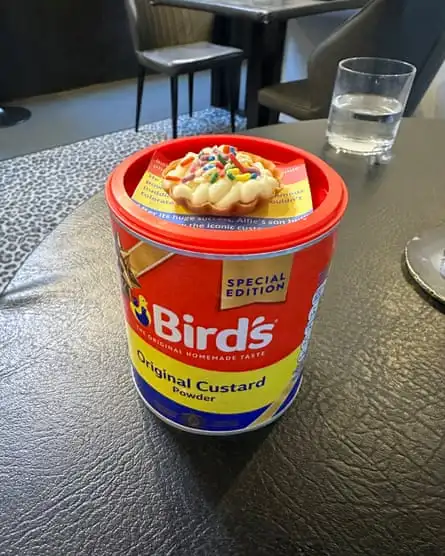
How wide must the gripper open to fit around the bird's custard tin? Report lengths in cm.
8.1 centimeters.

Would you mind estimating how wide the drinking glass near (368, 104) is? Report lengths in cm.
6.9 centimeters.

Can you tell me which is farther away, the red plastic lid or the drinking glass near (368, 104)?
The drinking glass.

